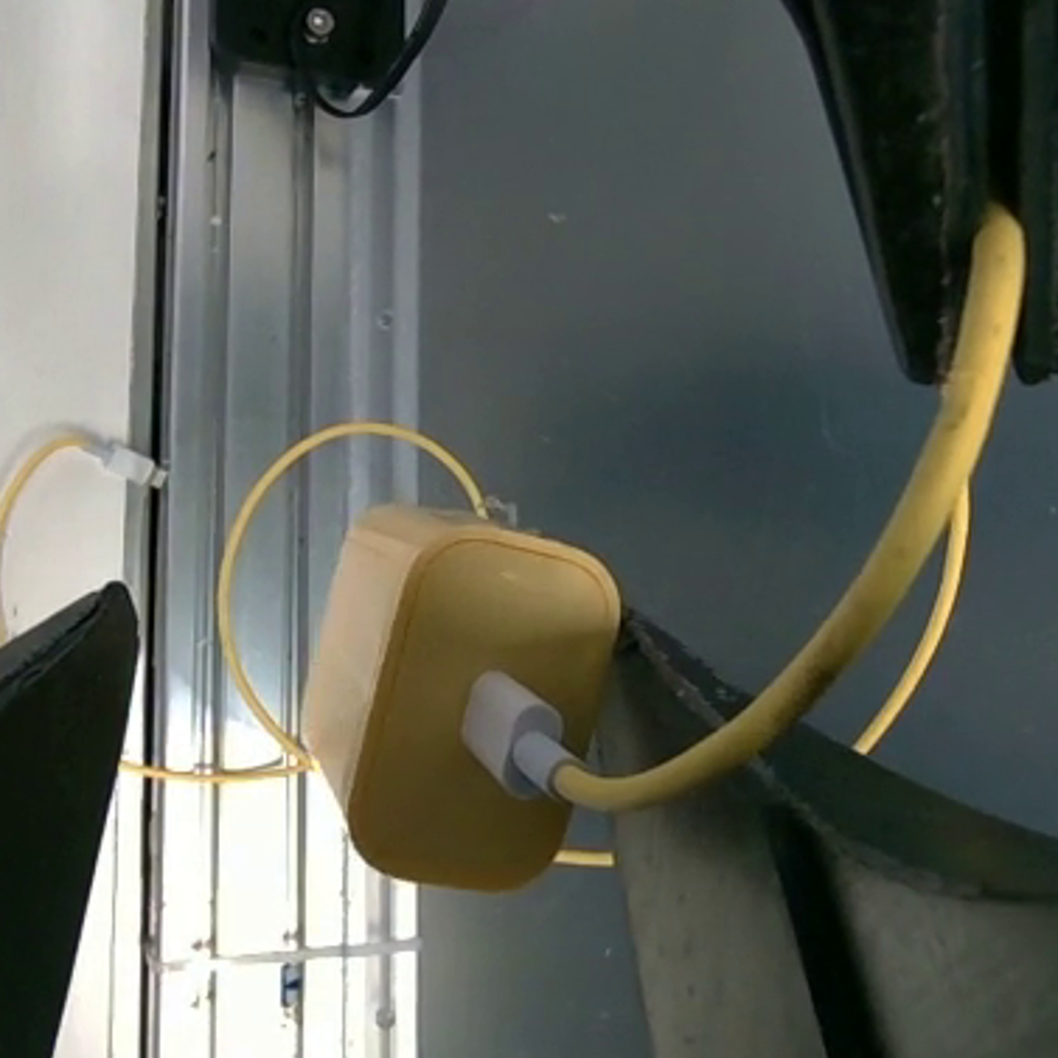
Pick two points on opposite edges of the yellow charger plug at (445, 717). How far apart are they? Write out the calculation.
Real size ≈ 4.2 cm
Endpoints: (402, 880), (498, 525)
Size in the image = √((498 - 402)² + (880 - 525)²) = 368 px
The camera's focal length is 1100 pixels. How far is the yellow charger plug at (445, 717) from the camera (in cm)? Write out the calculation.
Distance = focal length · real size / size in the image = 1100 · 4.2 / 368 = 12.6 cm
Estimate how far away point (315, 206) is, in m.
0.392
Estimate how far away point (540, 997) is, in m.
0.393
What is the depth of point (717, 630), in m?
0.433
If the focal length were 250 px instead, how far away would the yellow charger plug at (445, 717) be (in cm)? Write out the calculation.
Distance = focal length · real size / size in the image = 250 · 4.2 / 368 = 2.9 cm
